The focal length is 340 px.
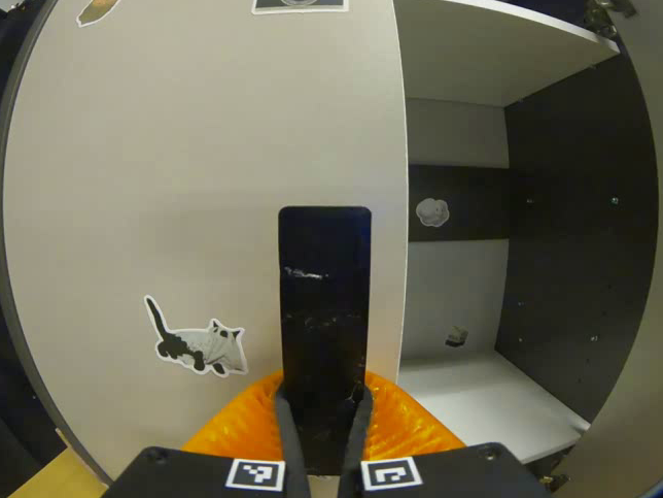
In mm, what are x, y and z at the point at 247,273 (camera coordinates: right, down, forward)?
(-38, 13, 147)

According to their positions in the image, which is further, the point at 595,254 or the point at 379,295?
the point at 595,254

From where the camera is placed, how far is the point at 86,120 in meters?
0.132

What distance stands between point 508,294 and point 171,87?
518 millimetres

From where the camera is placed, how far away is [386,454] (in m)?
0.076

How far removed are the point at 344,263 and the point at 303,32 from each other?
0.427 feet

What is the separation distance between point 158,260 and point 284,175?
7.8cm

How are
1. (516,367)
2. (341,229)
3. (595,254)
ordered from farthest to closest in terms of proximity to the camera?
(516,367) → (595,254) → (341,229)

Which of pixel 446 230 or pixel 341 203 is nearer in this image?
pixel 341 203

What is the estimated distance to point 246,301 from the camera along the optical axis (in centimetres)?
14.9

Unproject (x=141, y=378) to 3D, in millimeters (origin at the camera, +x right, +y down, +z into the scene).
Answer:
(-109, 89, 156)

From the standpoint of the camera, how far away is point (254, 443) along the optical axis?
8.2 cm

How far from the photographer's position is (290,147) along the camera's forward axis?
13.9 cm

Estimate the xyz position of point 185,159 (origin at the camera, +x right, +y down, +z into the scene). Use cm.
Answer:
(-6.8, -4.7, 13.8)

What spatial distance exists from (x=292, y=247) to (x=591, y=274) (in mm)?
347

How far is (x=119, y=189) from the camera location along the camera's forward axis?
0.139 metres

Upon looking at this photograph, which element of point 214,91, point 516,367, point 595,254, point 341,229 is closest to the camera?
point 341,229

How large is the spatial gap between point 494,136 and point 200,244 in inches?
18.20

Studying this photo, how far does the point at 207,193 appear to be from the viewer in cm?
14.1

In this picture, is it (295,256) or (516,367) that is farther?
(516,367)

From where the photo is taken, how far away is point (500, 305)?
478mm

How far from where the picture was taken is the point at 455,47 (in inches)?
9.85

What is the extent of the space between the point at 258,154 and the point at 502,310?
19.22 inches
